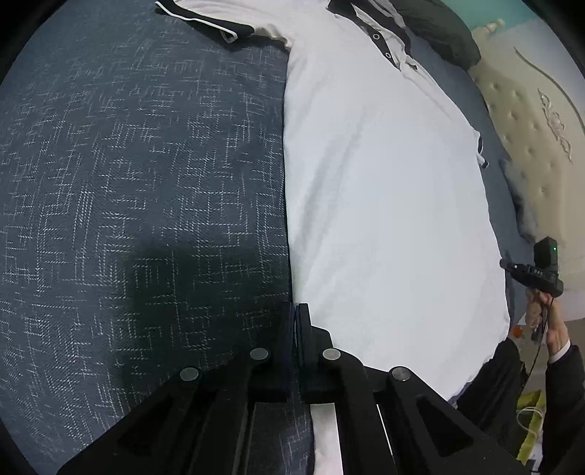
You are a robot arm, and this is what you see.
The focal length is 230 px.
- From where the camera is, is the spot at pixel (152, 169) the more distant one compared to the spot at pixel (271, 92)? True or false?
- false
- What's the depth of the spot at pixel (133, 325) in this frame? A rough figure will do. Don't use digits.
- eight centimetres
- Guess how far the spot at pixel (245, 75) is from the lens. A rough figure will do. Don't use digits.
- fourteen centimetres
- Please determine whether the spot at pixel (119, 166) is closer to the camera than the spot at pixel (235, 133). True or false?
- true
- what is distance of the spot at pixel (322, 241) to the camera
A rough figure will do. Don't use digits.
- fourteen centimetres
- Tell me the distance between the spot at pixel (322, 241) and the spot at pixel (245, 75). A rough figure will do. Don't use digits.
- fifteen centimetres
